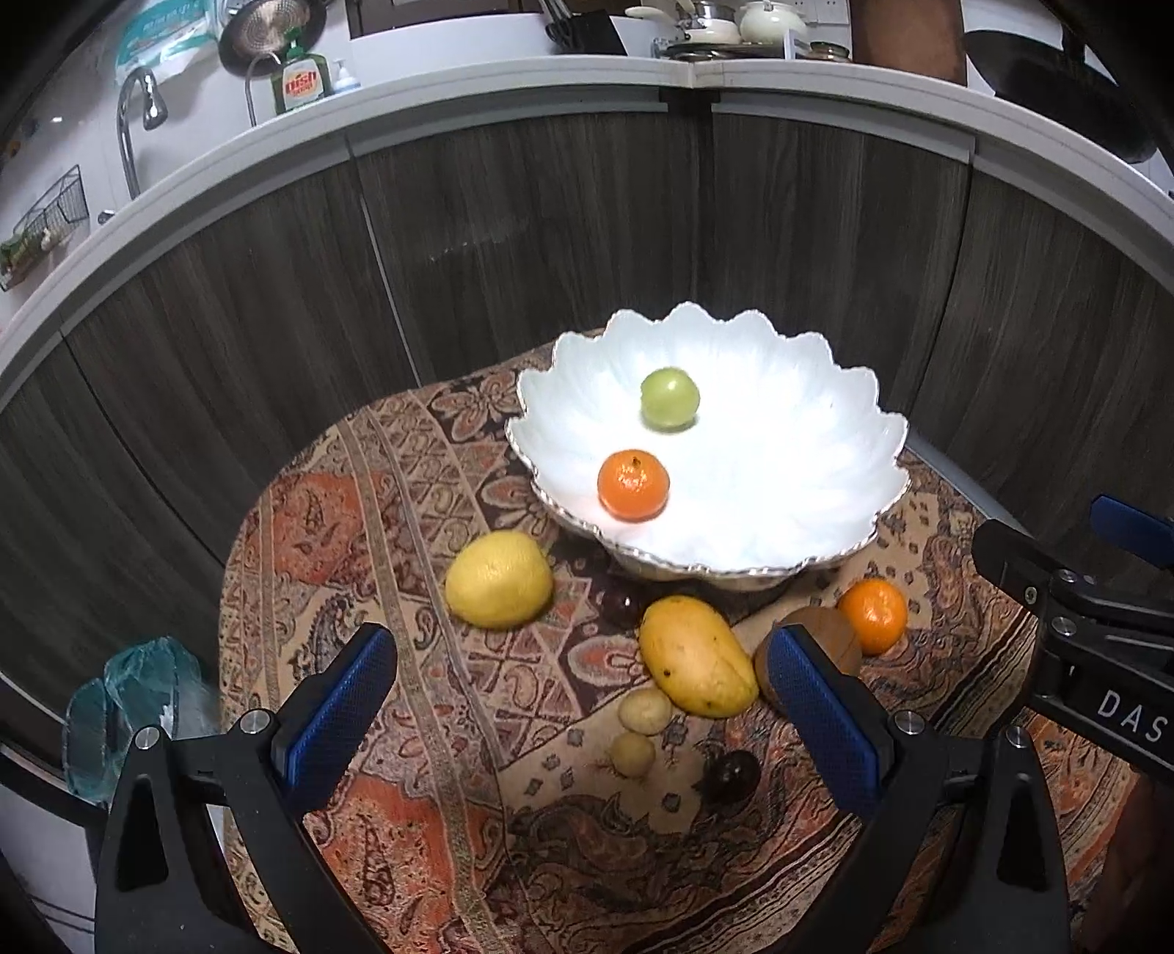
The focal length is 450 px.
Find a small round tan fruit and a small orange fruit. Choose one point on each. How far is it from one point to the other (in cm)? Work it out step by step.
Small round tan fruit: pixel (633, 753), depth ≈ 19.4 cm
Small orange fruit: pixel (633, 481), depth ≈ 28.5 cm
Gap across the image ≈ 13.5 cm
Depth gap = 28.5 - 19.4 = 9.1 cm
Distance = √(gap across the image² + depth gap²) = √(13.5² + 9.1²) = 16.3 cm
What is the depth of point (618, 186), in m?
0.48
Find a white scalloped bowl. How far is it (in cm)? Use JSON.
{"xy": [784, 475], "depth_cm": 32.2}
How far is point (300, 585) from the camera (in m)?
0.29
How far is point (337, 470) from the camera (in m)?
0.38
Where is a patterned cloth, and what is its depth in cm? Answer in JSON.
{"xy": [478, 823], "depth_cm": 18.3}
